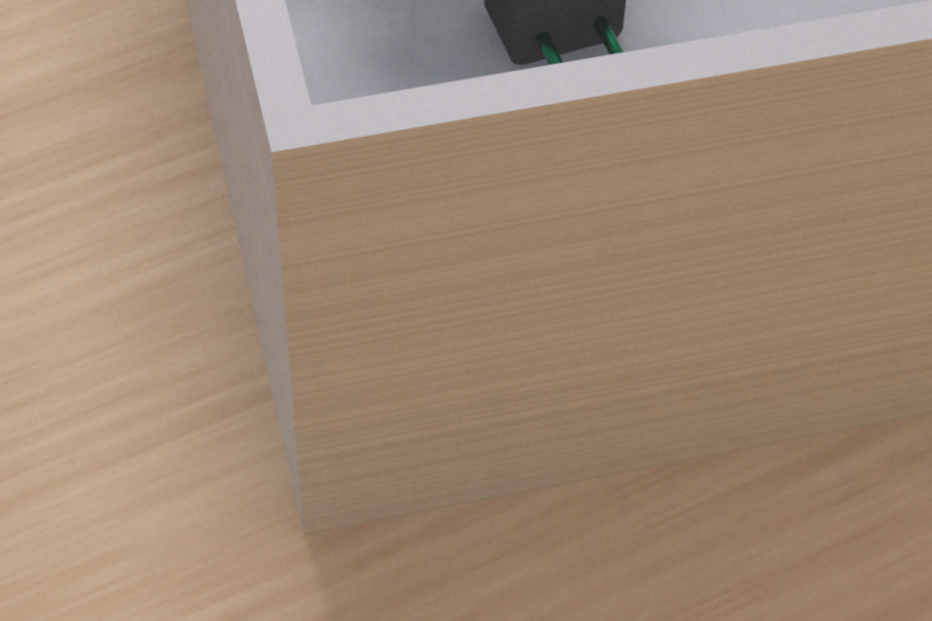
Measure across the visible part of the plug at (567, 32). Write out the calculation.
Real size ≈ 3.9 cm
Edges: (497, 32), (620, 32)
Apparent size = 620 − 497 = 123 px
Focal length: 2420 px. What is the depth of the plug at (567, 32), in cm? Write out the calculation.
Distance = focal length × real size ÷ apparent size = 2420 × 3.9 ÷ 123 = 76.7 cm
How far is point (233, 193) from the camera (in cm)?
70.0
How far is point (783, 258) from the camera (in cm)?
60.4
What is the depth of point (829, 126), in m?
0.562
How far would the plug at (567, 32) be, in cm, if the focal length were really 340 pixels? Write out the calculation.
Distance = focal length × real size ÷ apparent size = 340 × 3.9 ÷ 123 = 10.8 cm
